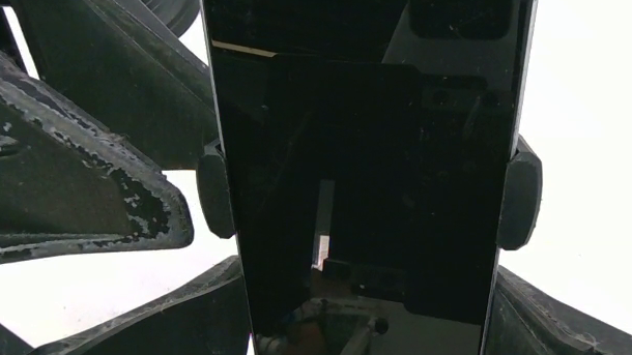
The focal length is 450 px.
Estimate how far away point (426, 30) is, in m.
0.10
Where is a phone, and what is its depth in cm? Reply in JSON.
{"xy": [366, 60], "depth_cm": 9.9}
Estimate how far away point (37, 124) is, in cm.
8.4
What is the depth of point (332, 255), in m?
0.12
